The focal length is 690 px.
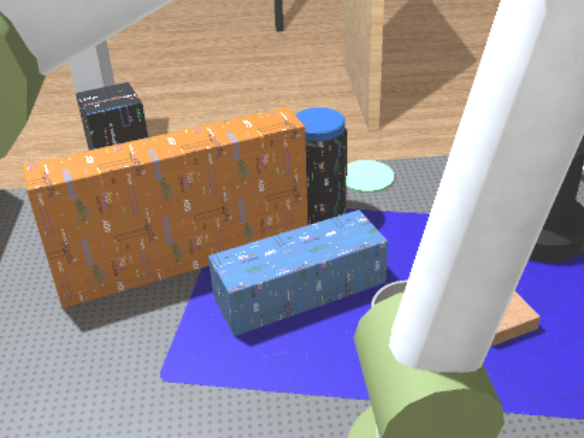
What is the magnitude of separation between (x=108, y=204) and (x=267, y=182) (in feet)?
0.644

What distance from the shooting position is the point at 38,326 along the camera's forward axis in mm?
849

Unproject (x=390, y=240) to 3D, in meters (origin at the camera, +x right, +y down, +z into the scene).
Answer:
(0.136, 0.029, 0.953)

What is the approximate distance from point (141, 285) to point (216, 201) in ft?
0.479

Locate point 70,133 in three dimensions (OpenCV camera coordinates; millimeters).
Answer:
(-798, -308, 2526)

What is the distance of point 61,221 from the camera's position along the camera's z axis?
2.635 feet

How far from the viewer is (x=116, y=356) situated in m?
0.806

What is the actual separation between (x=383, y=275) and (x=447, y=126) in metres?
1.711

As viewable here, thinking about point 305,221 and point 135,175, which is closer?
point 135,175

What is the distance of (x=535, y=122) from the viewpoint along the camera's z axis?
409mm

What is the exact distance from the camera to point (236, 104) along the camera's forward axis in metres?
2.671

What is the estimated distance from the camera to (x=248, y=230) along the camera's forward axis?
917 millimetres

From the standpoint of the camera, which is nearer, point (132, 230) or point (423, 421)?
point (423, 421)

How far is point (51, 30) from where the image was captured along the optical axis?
331mm

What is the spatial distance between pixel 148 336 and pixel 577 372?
1.597 feet

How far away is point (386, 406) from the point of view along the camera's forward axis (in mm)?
542
